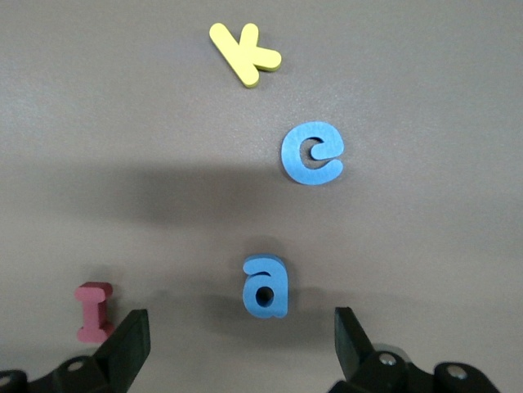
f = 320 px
To face the blue letter at [331, 146] head-on, the hand should translate 44 mm to the right and 85 mm up.
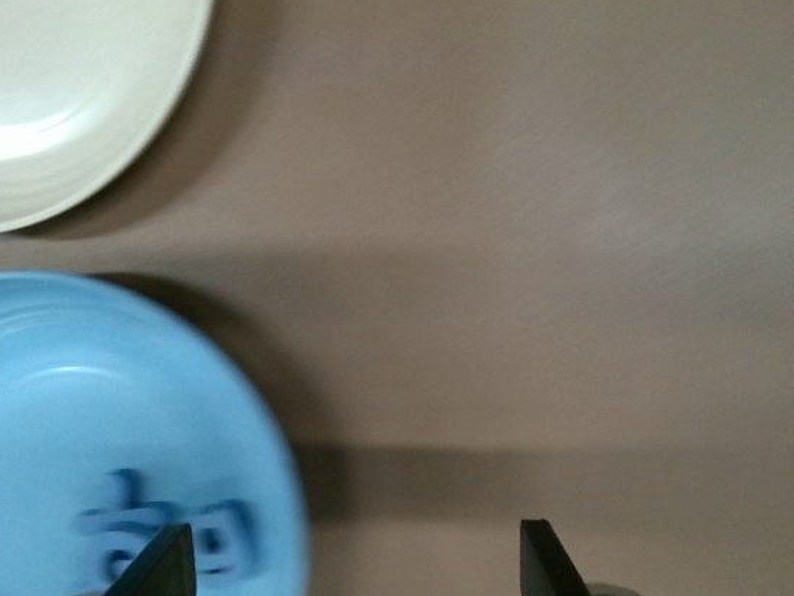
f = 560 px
To face the blue plate at [95, 424] head-on, the hand should translate 109 mm to the left and 14 mm up.
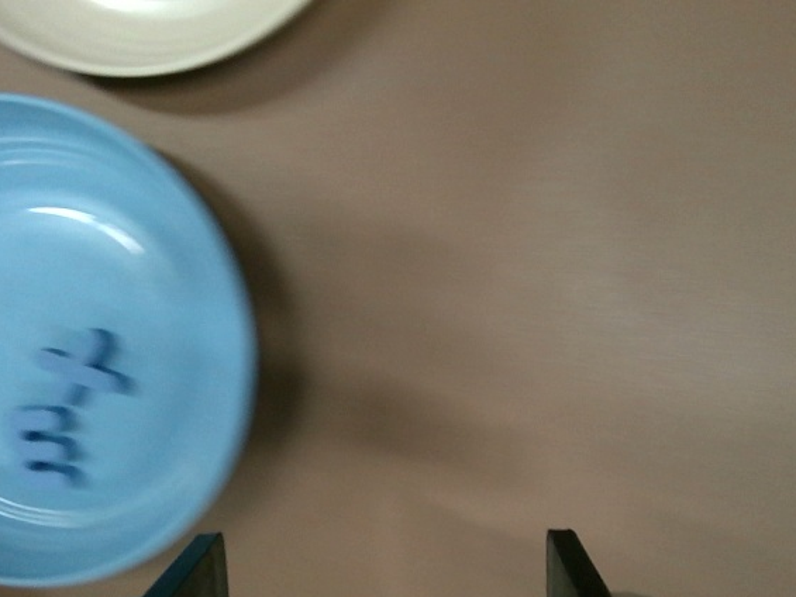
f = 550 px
To face the cream plate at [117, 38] head-on, the hand should translate 106 mm to the left and 169 mm up.
